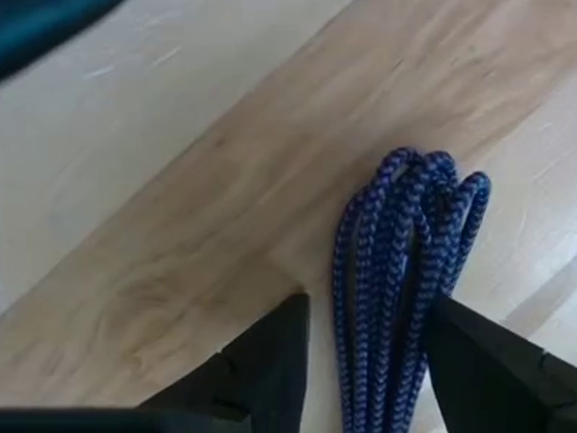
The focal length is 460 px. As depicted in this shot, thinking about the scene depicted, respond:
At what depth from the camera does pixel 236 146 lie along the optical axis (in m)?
0.092

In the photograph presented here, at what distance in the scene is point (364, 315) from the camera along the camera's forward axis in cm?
10.1

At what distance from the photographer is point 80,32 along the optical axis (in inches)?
3.21

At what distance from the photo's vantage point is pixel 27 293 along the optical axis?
92mm

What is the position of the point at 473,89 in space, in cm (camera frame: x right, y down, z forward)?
(4.1, -2.8, 9.9)

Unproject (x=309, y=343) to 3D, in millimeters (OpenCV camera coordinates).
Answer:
(5, 30, 109)

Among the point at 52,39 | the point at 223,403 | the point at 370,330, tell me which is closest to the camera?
the point at 223,403

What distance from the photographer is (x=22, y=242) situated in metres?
0.089

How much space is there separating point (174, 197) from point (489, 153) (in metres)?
0.070

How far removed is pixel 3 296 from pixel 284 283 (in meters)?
0.055

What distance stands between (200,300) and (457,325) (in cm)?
5.3

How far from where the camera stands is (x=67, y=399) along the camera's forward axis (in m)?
0.100

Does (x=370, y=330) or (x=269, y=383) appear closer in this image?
(x=269, y=383)

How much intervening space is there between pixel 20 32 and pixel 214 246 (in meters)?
0.049

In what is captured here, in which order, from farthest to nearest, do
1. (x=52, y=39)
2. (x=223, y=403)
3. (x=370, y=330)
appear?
(x=370, y=330) → (x=52, y=39) → (x=223, y=403)

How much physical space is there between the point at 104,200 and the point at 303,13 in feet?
0.168

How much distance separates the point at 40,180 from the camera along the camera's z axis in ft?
0.285

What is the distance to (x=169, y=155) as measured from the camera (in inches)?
3.55

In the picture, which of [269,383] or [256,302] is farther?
[256,302]

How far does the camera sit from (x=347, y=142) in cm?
9.7

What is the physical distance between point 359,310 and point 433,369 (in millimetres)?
20

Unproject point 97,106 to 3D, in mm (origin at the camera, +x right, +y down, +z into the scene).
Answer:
(-33, -19, 85)
